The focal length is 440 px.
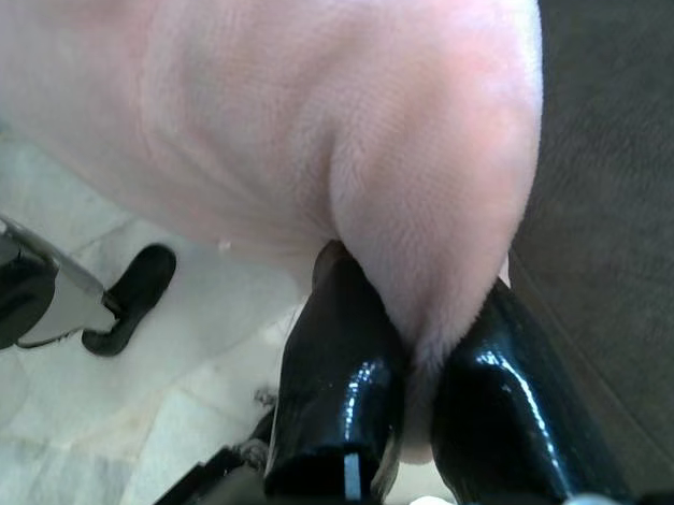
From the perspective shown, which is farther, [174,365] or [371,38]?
[174,365]

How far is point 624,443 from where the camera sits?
11.68 inches

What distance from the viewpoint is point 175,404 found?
640mm

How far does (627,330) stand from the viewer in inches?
10.04

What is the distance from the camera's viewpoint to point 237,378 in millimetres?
642

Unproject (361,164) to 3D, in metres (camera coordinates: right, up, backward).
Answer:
(0.003, 0.012, -0.058)

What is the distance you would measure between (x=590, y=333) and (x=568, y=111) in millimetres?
139

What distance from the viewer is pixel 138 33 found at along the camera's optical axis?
2.92 inches

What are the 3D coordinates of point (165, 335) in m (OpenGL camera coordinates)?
(-0.263, -0.127, -0.655)

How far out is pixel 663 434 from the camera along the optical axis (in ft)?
0.871

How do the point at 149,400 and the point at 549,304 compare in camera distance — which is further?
the point at 149,400

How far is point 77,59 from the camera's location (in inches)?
3.49

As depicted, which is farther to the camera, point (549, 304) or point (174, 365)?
point (174, 365)

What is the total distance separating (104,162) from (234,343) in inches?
22.48

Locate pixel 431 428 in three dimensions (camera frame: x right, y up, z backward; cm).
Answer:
(1.4, -2.6, -6.3)

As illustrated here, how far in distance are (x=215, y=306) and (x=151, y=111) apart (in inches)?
23.88

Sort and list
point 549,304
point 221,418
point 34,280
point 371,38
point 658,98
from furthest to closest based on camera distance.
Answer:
point 221,418 > point 34,280 > point 549,304 > point 658,98 > point 371,38

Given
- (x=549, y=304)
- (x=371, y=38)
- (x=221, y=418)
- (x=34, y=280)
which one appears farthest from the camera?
(x=221, y=418)

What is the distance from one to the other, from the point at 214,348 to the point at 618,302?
543 millimetres

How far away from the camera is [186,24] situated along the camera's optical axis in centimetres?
6.5

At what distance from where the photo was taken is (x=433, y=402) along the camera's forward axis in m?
0.061

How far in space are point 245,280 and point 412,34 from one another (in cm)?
63.3

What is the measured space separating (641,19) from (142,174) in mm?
279
